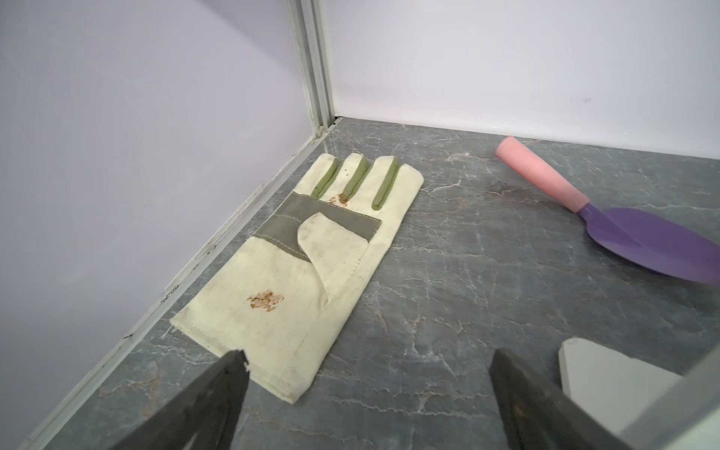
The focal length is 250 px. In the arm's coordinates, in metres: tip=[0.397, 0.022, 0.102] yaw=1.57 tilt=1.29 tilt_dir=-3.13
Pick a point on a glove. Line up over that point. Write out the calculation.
Glove: pixel (273, 306)
Spot straight below the gripper: (372, 422)
Offset right in the picture ~ -0.079 m
Offset up in the picture ~ 0.074 m
Picture right, in the arm's axes = (cos(yaw), sin(yaw)) = (cos(1.57), sin(1.57)) = (0.001, 1.000)
Picture up, in the arm's axes = (-sin(yaw), cos(yaw)) = (-1.000, 0.001)
Move = offset right * picture right + offset up * picture up = -0.079 * (0.001, 1.000) + 0.074 * (-1.000, 0.001) = (-0.074, -0.079) m
New position = tip + move = (0.397, 0.022) + (-0.074, -0.079) = (0.323, -0.057) m
Length of the move = sqrt((-0.074)**2 + (-0.079)**2) = 0.108 m
Lined up before the move (within 0.02 m)? 0.108 >= 0.02, so no
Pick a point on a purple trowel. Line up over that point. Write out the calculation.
Purple trowel: pixel (651, 241)
Spot straight below the gripper: (372, 422)
Offset right in the picture ~ 0.248 m
Offset up in the picture ~ 0.113 m
Picture right, in the arm's axes = (cos(yaw), sin(yaw)) = (cos(1.57), sin(1.57)) = (0.001, 1.000)
Picture up, in the arm's axes = (-sin(yaw), cos(yaw)) = (-1.000, 0.001)
Move = offset right * picture right + offset up * picture up = 0.248 * (0.001, 1.000) + 0.113 * (-1.000, 0.001) = (-0.113, 0.248) m
New position = tip + move = (0.397, 0.022) + (-0.113, 0.248) = (0.284, 0.270) m
Length of the move = sqrt((-0.113)**2 + 0.248**2) = 0.273 m
Lined up before the move (within 0.02 m)? 0.273 >= 0.02, so no
